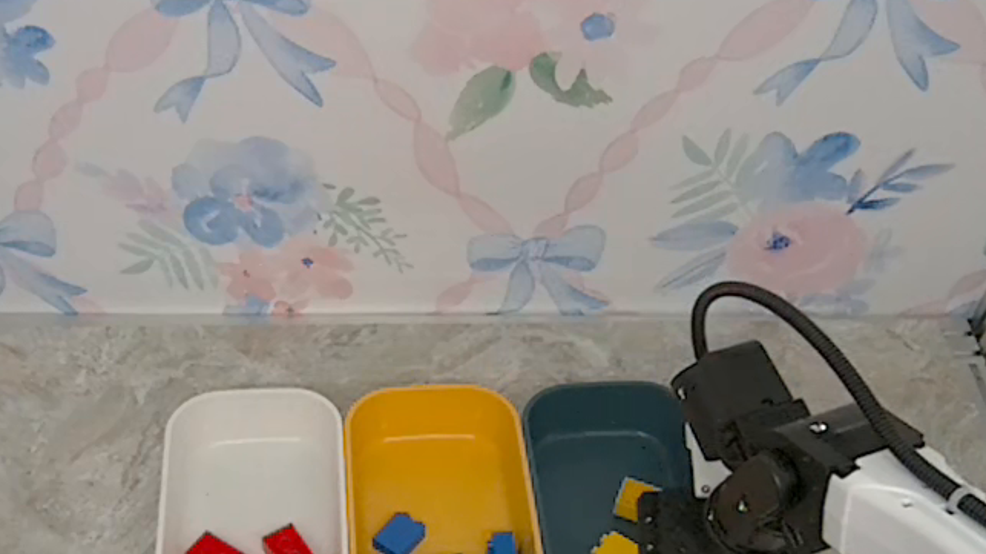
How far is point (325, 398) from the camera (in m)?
1.079
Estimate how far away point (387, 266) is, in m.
1.216
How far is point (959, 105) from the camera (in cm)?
106.4
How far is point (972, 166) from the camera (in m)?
1.120
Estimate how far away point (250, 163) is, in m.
1.121
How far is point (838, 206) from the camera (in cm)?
116.0
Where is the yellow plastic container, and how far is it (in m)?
(443, 510), 1.062 m
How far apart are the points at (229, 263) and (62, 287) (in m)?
0.186
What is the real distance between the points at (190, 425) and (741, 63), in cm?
60.3
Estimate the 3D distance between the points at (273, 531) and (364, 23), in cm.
45.7
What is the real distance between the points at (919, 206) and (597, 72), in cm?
37.7
